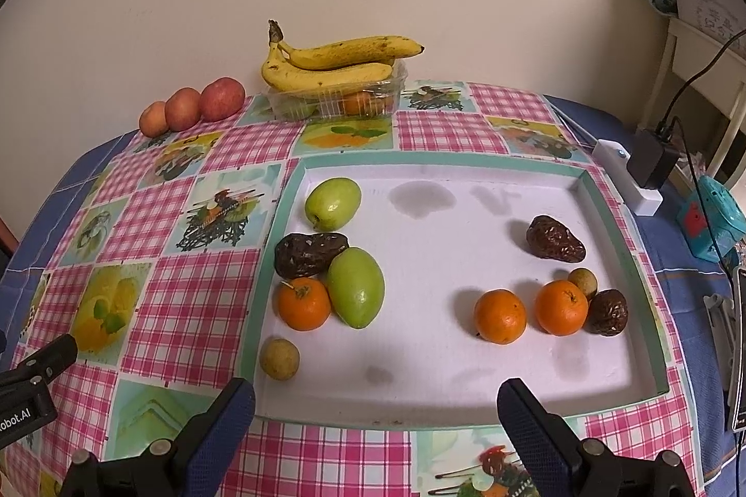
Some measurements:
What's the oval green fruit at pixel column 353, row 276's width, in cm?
The width of the oval green fruit at pixel column 353, row 276 is 4.4cm.
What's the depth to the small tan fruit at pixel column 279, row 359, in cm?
The camera depth at the small tan fruit at pixel column 279, row 359 is 18.5cm.
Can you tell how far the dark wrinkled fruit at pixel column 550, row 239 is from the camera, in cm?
The dark wrinkled fruit at pixel column 550, row 239 has a depth from the camera of 21.1cm.
